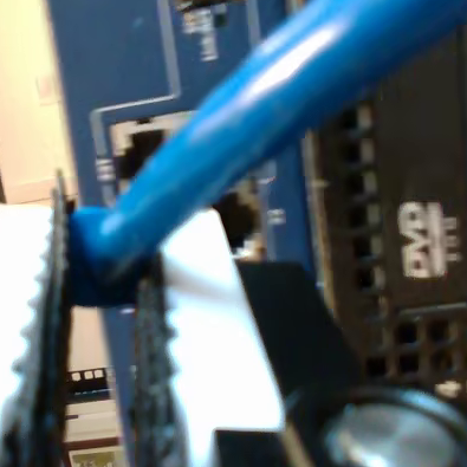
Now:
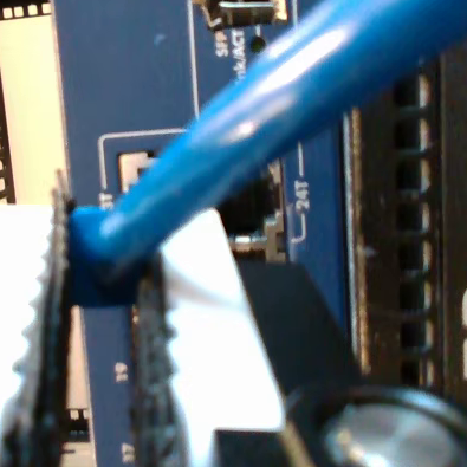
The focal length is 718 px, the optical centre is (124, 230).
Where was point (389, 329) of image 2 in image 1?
[344, 245]
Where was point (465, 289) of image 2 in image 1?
[399, 204]
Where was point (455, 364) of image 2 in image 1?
[399, 268]
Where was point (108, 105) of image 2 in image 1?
[98, 83]
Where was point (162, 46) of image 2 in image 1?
[140, 29]
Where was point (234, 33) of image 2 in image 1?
[199, 13]
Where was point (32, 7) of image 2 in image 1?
out of view
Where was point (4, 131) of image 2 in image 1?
out of view
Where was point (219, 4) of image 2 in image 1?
out of view
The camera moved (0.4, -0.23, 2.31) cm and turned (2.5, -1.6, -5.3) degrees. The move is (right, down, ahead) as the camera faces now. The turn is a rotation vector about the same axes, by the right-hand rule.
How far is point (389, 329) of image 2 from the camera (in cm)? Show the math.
In image 1: (344, 245)
Lens distortion: small
Corrected for the turn = (344, 245) rotated by (-2.5, 1.6, 5.3) degrees = (363, 298)
Shift in y = 298 - 329 = -31 px
Pixels from centre = 298 - 230 = 68 px
Depth = (focal length · move down - pixels from centre · move ahead) / shift = (718 · (-0.23) - 68 · 2.31) / (-31) = (-165.14 - 157.08) / (-31) = -322.22 / (-31) = 10.4 cm
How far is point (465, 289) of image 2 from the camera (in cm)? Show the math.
In image 1: (399, 204)
Lens distortion: small
Corrected for the turn = (399, 204) rotated by (-2.5, 1.6, 5.3) degrees = (422, 262)
Shift in x = 422 - 465 = -43 px
Pixels from centre = 422 - 124 = 298 px
Depth = (focal length · move right - pixels from centre · move ahead) / shift = (718 · 0.4 - 298 · 2.31) / (-43) = (287.2 - 688.38) / (-43) = -401.18 / (-43) = 9.3 cm
